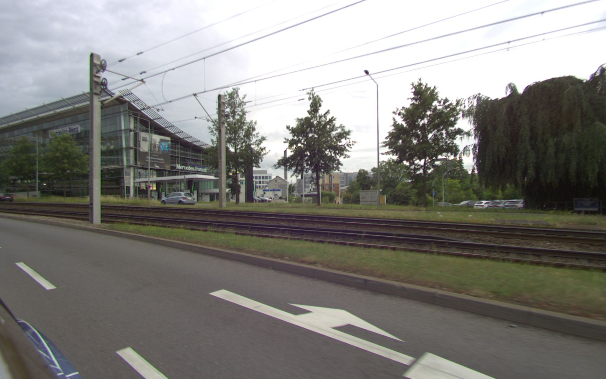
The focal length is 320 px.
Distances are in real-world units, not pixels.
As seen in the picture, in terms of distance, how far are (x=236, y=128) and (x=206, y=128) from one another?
324 centimetres

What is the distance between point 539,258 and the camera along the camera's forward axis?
7.29 metres

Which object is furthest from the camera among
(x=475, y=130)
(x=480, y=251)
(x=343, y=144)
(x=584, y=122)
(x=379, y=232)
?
(x=343, y=144)

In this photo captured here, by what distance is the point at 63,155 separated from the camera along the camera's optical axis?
167 ft

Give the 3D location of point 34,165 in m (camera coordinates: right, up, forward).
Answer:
(-51.18, 4.37, 59.76)

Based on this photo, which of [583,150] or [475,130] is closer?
[583,150]

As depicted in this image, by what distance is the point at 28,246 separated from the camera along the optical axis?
9122 millimetres

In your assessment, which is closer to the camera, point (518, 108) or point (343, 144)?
point (518, 108)

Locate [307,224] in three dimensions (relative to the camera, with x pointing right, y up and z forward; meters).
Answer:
(0.17, -1.44, 13.39)

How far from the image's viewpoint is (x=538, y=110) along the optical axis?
77.3 ft

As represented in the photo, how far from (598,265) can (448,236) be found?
4.03m

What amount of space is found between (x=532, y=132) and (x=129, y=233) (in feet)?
88.1

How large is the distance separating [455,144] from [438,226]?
16259mm

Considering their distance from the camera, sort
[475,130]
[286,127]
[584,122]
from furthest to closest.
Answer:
[286,127], [475,130], [584,122]

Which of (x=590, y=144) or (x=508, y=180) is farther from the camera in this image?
(x=508, y=180)

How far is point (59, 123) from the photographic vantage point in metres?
74.9

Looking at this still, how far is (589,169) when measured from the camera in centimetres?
2036

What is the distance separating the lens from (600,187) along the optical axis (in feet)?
78.0

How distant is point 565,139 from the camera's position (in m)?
21.0

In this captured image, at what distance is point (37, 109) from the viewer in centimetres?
7190

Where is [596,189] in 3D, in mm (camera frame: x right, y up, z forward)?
(22035, 30, 24160)

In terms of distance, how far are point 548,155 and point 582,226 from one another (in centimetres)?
1362

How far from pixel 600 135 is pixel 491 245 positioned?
59.6 ft
